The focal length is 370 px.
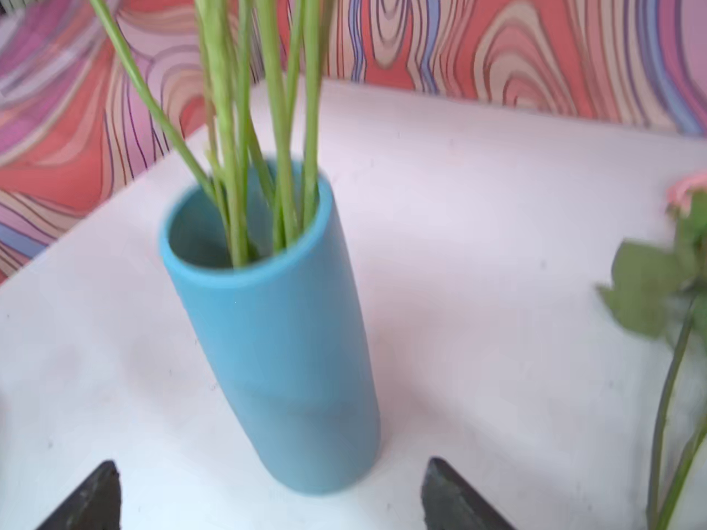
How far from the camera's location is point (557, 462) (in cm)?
28.6

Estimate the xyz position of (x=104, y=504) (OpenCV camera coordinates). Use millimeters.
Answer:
(-52, 47, 68)

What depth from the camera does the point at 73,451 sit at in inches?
11.47

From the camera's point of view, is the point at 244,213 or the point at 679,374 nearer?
the point at 244,213

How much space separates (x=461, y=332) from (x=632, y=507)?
13.8cm

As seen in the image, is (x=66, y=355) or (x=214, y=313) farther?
(x=66, y=355)

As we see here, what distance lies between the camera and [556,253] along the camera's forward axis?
396mm

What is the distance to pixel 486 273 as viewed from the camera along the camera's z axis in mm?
388

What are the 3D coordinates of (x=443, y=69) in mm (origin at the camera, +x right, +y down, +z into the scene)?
(126, -275, 608)

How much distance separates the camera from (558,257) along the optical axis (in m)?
0.394

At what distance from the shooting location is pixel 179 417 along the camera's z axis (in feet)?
1.012

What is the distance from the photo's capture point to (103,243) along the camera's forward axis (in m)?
0.462

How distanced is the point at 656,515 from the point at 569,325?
0.125 metres

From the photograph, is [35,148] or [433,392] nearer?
[433,392]

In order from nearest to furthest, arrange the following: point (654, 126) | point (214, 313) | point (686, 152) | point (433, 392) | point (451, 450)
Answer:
1. point (214, 313)
2. point (451, 450)
3. point (433, 392)
4. point (686, 152)
5. point (654, 126)

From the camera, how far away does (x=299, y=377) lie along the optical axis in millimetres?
169

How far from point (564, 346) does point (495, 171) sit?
214mm

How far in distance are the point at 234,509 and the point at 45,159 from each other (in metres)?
0.548

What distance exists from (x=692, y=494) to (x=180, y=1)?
2.591ft

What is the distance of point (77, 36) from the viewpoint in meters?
0.471

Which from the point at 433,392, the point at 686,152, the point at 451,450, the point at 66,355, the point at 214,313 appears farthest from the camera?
the point at 686,152

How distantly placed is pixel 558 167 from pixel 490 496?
0.342 meters

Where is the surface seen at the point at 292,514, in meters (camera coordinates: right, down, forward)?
(-0.045, 0.169, 0.264)
